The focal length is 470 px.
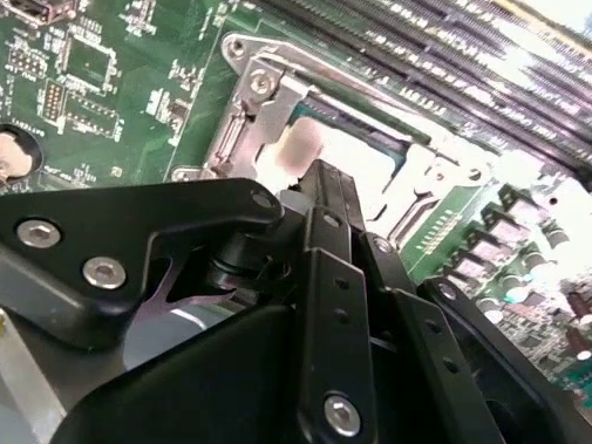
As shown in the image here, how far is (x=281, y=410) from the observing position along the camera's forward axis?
0.214 ft

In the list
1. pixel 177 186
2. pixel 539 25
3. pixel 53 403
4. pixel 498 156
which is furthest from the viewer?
pixel 498 156

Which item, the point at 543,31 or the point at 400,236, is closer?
the point at 543,31

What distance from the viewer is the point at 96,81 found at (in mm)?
164

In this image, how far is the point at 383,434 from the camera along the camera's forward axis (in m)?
0.072

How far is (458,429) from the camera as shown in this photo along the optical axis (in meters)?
0.069

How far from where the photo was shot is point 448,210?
0.581 feet

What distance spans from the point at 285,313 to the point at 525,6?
0.380 feet

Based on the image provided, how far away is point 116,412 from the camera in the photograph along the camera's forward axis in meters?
0.056

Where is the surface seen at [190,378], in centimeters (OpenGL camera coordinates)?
(-1.5, -2.2, -6.5)

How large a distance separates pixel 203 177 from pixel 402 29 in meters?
0.089

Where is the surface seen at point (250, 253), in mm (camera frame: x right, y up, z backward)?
(-11, -7, -108)

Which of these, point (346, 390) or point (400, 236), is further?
point (400, 236)

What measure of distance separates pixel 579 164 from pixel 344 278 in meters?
0.113

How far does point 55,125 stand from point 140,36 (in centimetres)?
5.2

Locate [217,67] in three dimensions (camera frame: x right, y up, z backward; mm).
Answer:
(-27, 52, -157)

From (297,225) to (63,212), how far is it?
57 mm

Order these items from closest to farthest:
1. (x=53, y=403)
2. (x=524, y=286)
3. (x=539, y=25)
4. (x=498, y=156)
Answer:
(x=53, y=403)
(x=539, y=25)
(x=498, y=156)
(x=524, y=286)

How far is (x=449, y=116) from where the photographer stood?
0.155 metres

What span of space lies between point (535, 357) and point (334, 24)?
0.175 m

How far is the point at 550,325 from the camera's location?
0.668 ft

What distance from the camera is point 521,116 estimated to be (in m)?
0.152

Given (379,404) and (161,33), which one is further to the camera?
(161,33)
